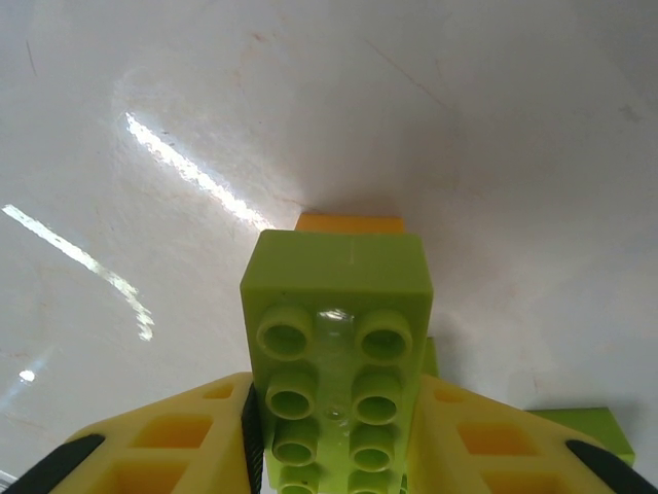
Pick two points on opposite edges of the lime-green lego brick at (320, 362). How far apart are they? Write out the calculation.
Real size ~ 3.1 cm
Edge pixels: (252, 362), (421, 362)
Size in the image = 421 - 252 = 169 px
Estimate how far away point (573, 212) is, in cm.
11.6
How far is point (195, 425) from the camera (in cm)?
7.1
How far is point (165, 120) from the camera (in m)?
0.116
